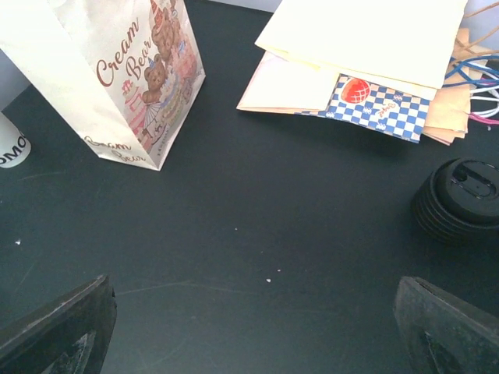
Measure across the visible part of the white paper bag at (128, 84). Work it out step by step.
Physical size ≈ 25.1 cm
Endpoints: (33, 84), (200, 84)
Size in pixels = 200 − 33 = 167 px
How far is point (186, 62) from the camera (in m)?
0.47
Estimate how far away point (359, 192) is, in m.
0.41
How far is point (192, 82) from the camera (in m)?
0.51
